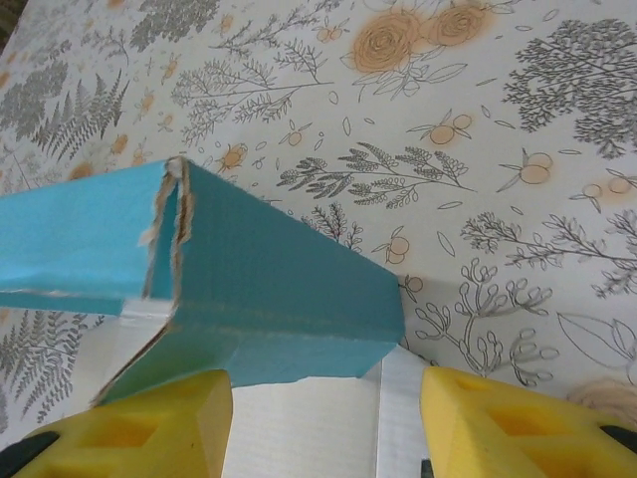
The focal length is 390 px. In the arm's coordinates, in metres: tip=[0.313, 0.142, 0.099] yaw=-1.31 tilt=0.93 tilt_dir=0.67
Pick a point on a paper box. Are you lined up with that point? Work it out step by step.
Paper box: at (215, 281)
Going straight down, the gripper lands at: (418, 390)
Offset right in the picture ≈ -0.007 m
Offset up in the picture ≈ 0.020 m
Picture right, in the arm's axes = (cos(yaw), sin(yaw)) = (cos(-1.31), sin(-1.31)) = (0.258, -0.966)
Picture up, in the arm's axes = (-sin(yaw), cos(yaw)) = (0.966, 0.258)
Move = offset right * picture right + offset up * picture up = -0.007 * (0.258, -0.966) + 0.020 * (0.966, 0.258) = (0.018, 0.012) m
Goal = tip + move = (0.313, 0.142) + (0.018, 0.012) = (0.331, 0.154) m
Distance to move = sqrt(0.018^2 + 0.012^2) = 0.022 m
Lined up (within 0.02 m)? 0.022 >= 0.02, so no
